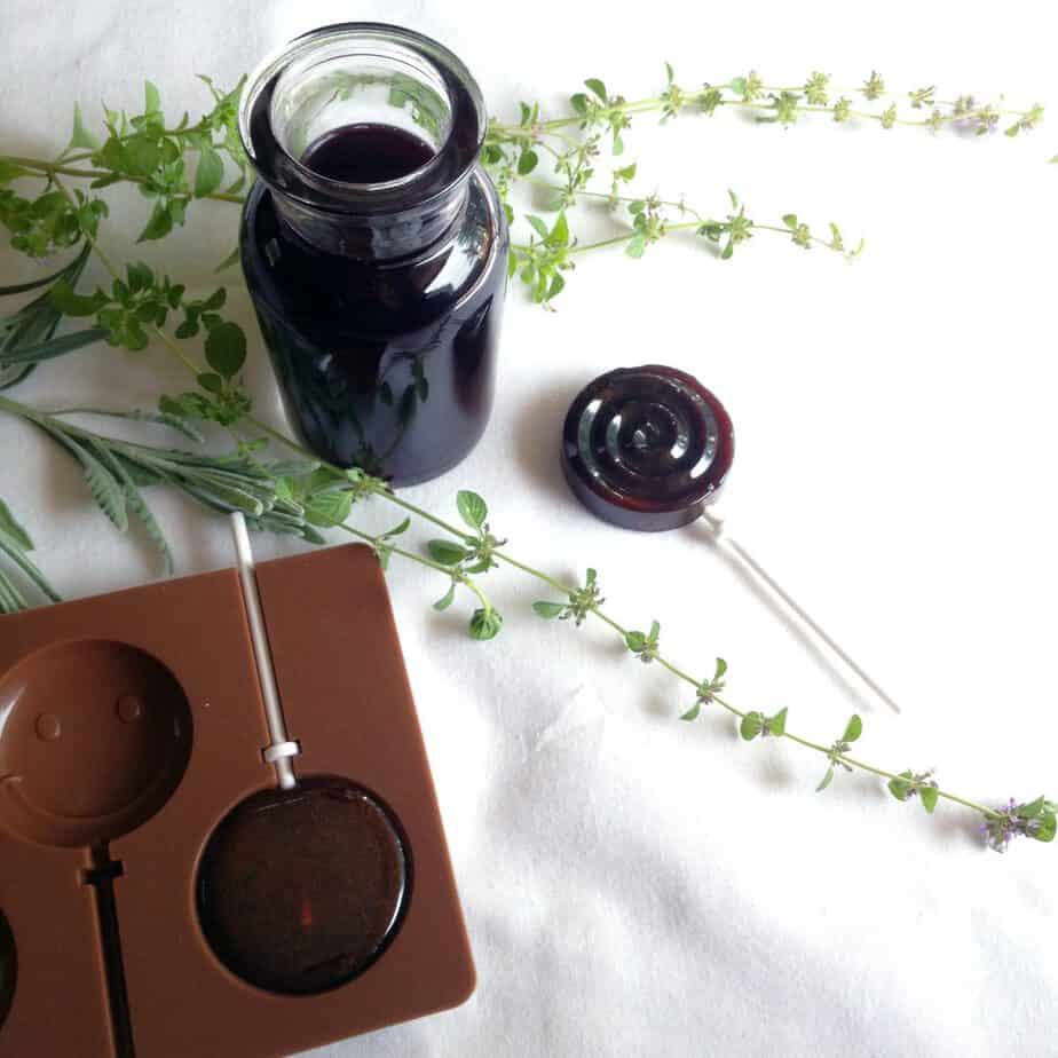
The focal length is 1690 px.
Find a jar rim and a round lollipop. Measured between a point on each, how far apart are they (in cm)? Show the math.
Jar rim: pixel (349, 191), depth ≈ 30.2 cm
Round lollipop: pixel (300, 861), depth ≈ 34.7 cm
Difference across the image ≈ 12.9 cm
Depth difference = 34.7 − 30.2 = 4.5 cm
Distance = √(difference across the image² + depth difference²) = √(12.9² + 4.5²) = 13.7 cm
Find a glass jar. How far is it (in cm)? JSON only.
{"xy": [373, 246], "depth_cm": 31.8}
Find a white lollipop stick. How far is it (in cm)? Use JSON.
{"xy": [263, 662], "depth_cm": 35.4}
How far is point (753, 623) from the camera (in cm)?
39.2
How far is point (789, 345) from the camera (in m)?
0.417
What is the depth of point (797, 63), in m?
0.441
